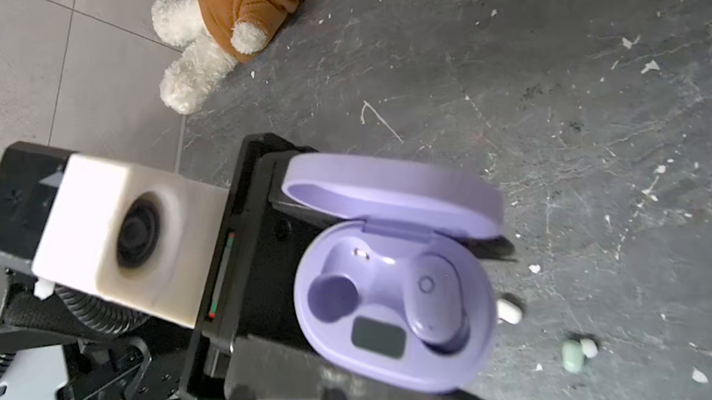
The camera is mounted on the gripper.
the white teddy bear depth value - 22.7 inches
estimated depth of the lilac charging case - 5.2 inches
the lilac charging case width (real) - 2.1 inches
